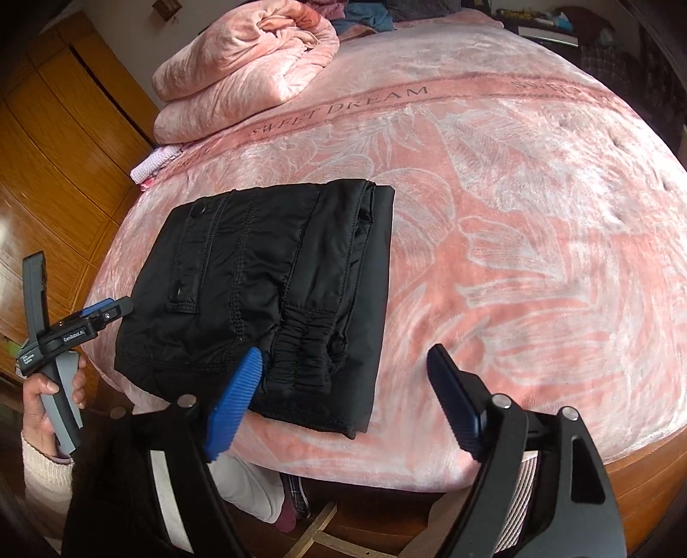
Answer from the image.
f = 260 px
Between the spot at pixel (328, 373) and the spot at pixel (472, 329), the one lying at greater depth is the spot at pixel (472, 329).
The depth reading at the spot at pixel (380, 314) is 0.172 m.
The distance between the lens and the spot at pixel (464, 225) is 0.204 m.
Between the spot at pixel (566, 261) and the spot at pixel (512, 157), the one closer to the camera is the spot at pixel (566, 261).
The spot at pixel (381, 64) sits 0.487 m from the camera.
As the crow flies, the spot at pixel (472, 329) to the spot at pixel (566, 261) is 0.102 m.
